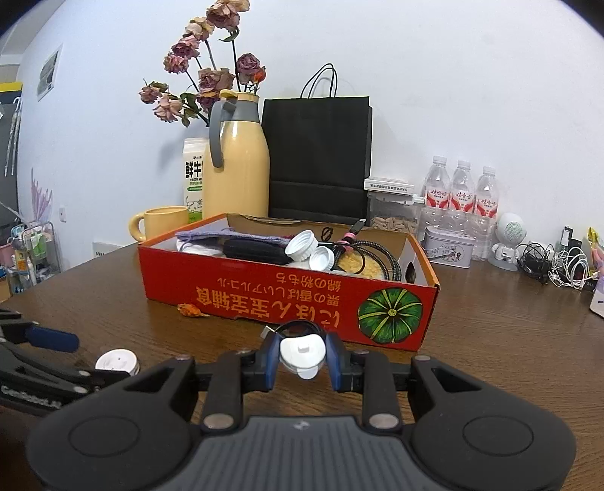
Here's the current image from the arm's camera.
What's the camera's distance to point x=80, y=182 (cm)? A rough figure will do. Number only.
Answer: 102
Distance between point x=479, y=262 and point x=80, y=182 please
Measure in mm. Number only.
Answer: 1638
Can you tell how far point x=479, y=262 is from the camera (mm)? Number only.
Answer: 562
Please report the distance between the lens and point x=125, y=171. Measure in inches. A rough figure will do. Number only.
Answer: 35
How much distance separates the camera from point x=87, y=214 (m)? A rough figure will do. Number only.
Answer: 1.07
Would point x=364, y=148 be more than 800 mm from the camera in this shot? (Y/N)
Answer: N
